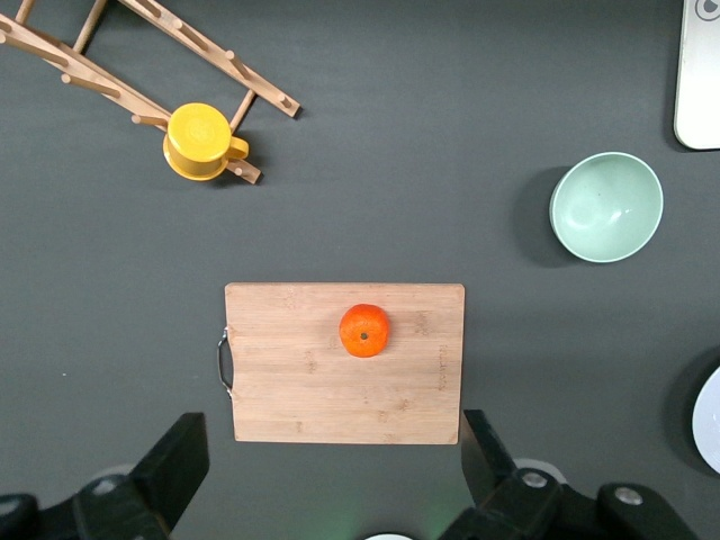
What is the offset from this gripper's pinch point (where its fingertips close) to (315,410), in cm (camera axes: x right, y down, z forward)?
(-5.9, 13.4, 46.8)

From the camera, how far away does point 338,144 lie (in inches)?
22.71

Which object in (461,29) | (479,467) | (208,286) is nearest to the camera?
(479,467)

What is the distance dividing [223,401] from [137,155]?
366 millimetres

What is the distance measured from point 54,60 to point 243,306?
0.362 metres

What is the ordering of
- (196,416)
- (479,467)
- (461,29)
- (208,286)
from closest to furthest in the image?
(479,467)
(196,416)
(461,29)
(208,286)

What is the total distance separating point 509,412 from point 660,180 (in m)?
0.379

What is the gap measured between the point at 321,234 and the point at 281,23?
0.900 feet

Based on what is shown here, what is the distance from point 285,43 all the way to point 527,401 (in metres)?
0.593

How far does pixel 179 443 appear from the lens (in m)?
0.129

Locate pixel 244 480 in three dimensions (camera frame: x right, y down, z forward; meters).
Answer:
(-0.182, 0.316, 0.665)

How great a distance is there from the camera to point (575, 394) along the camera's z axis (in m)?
0.628

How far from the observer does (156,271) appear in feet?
2.007

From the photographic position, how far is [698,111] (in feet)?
1.816

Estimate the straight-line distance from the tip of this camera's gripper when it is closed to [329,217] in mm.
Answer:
453

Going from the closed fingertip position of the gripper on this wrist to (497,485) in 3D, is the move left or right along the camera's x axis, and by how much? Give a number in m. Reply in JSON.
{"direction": "right", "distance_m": 0.045}

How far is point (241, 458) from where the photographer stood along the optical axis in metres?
0.658

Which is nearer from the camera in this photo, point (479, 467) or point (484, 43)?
point (479, 467)

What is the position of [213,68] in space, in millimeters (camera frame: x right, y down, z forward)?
(-195, -269, 562)

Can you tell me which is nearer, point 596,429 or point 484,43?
point 484,43

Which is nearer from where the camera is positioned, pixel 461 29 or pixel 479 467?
pixel 479 467

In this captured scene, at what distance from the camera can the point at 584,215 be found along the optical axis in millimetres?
577

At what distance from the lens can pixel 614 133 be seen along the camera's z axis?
56.5cm

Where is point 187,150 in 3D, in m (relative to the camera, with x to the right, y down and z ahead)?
(-0.190, -0.134, 0.468)

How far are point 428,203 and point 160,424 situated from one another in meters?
0.512

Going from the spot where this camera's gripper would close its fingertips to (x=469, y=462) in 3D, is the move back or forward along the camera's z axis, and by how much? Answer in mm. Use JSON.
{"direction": "back", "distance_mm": 25}

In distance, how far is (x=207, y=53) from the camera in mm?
528
